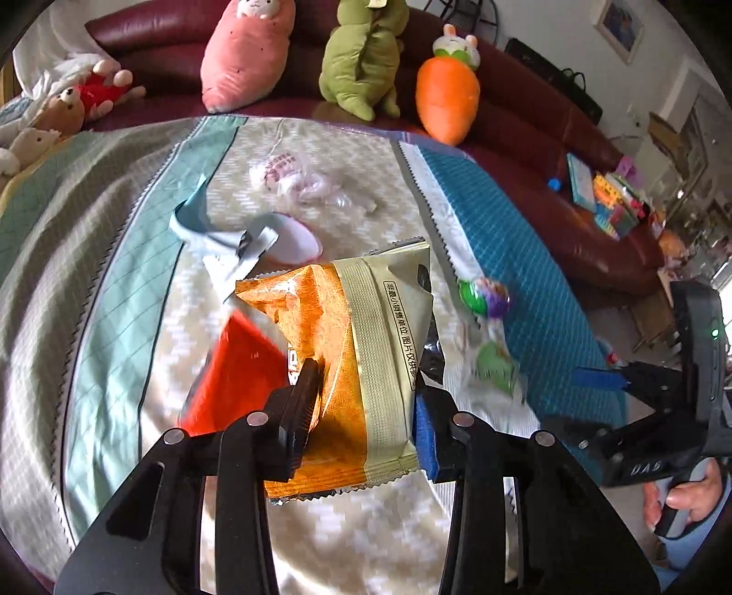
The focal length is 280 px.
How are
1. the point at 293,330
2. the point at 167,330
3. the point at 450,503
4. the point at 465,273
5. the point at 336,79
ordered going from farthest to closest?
1. the point at 336,79
2. the point at 465,273
3. the point at 167,330
4. the point at 450,503
5. the point at 293,330

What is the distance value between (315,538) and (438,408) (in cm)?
13.5

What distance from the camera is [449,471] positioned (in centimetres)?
6.2

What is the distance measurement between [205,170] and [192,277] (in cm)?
18.3

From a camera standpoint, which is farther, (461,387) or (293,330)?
(461,387)

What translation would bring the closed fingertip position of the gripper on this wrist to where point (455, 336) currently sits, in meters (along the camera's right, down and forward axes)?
(0.092, 0.002, 0.123)

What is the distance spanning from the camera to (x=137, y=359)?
6.39 inches

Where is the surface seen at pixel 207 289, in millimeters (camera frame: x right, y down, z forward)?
(-127, -7, 213)

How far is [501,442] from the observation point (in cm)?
6.8

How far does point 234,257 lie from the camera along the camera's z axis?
204mm

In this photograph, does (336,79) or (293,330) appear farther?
(336,79)

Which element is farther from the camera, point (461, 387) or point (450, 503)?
point (461, 387)

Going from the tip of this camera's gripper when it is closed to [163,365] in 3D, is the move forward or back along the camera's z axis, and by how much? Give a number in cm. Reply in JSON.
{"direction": "forward", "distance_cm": 3.6}

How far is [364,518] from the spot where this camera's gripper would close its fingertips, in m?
0.111

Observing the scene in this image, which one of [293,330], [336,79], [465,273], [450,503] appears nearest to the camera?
[293,330]

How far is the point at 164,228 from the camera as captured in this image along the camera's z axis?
237mm

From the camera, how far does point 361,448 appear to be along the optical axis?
0.086m

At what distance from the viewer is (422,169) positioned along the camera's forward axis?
1.454ft

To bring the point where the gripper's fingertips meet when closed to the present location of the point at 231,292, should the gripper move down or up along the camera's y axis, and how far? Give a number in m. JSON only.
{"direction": "up", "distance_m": 0.039}

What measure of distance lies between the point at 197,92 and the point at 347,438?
3.356ft

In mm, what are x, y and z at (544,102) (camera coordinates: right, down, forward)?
(838, -882, 824)

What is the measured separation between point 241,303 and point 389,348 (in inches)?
6.29

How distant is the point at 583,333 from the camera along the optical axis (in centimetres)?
32.7

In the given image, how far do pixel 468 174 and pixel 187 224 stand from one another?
1.665ft

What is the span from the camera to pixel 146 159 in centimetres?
28.9

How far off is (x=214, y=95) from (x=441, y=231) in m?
0.692

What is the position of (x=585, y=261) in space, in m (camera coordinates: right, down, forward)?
(0.773, -0.126, 0.722)
